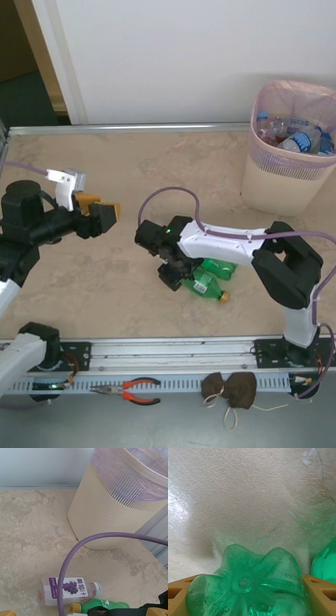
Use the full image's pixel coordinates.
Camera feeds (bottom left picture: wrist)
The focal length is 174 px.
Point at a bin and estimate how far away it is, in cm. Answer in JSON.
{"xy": [124, 505], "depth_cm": 43.6}
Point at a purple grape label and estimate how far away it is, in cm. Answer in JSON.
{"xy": [69, 590], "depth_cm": 40.2}
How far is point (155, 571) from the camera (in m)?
0.684
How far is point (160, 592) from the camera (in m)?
0.614
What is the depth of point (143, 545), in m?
0.770
